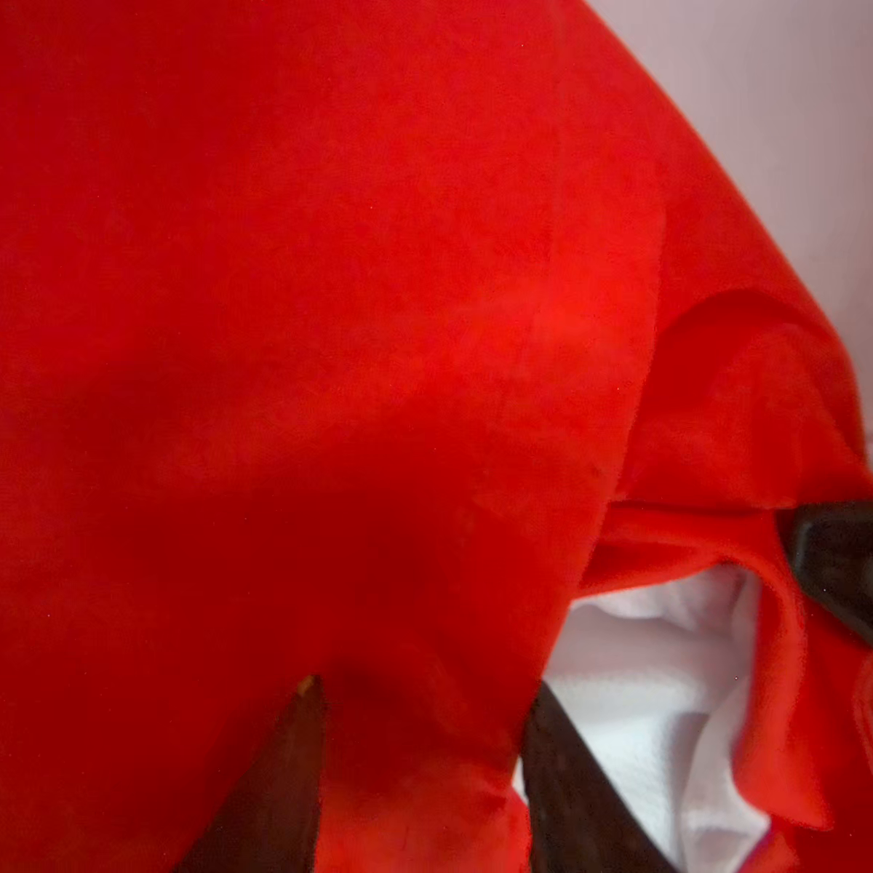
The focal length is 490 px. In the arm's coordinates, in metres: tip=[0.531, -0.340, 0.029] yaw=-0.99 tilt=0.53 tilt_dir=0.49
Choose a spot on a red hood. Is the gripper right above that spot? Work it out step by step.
Red hood: at (168, 377)
Spot straight below the gripper: (413, 705)
Gap right in the image ≈ -0.047 m
Gap up in the image ≈ 0.060 m
Image right, in the arm's axes = (cos(yaw), sin(yaw)) = (cos(-0.99), sin(-0.99)) = (0.549, -0.836)
Image up, in the arm's axes = (-sin(yaw), cos(yaw)) = (0.836, 0.549)
Move = gap right * image right + gap up * image up = -0.047 * (0.549, -0.836) + 0.060 * (0.836, 0.549) = (0.024, 0.072) m
Target = tip + move = (0.531, -0.340) + (0.024, 0.072) = (0.555, -0.268) m
Distance to move = sqrt(0.024^2 + 0.072^2) = 0.076 m
Lined up (within 0.02 m)? 0.076 >= 0.02, so no
